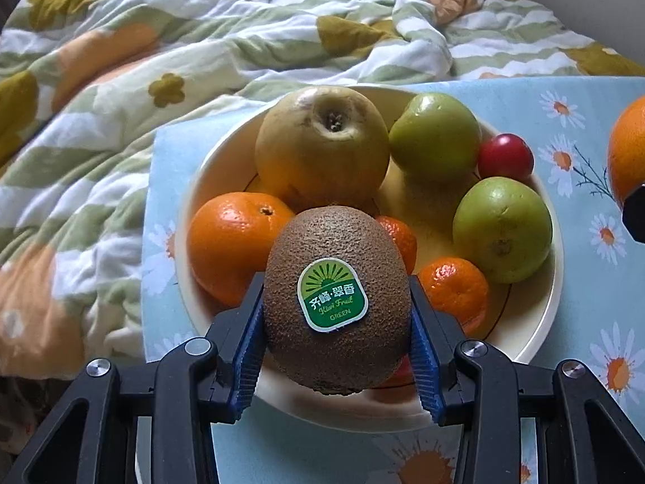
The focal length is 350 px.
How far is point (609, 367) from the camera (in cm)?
14.0
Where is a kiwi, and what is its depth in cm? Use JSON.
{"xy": [353, 359], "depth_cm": 8.7}
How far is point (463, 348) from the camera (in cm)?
7.7
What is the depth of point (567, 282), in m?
0.17
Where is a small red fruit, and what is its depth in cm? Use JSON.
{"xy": [506, 155], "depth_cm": 16.7}
